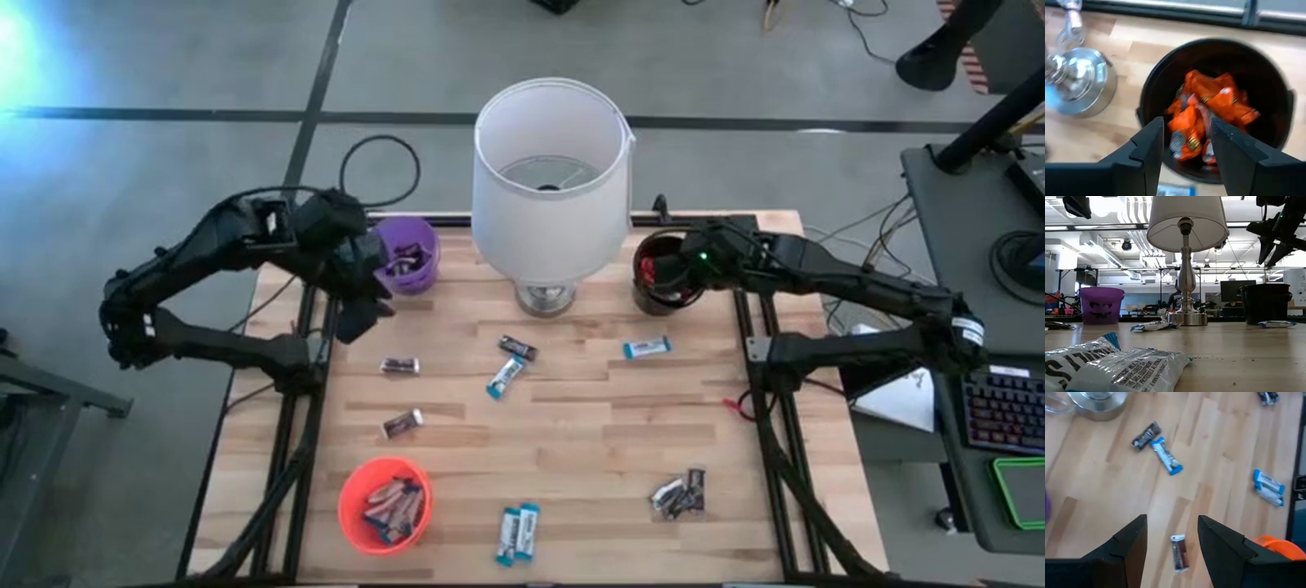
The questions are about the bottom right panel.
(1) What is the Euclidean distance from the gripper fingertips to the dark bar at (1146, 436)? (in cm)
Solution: I'd put it at 32.1 cm.
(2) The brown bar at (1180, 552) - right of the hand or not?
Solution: yes
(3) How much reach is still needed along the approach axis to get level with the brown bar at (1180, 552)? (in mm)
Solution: About 211 mm, forward only.
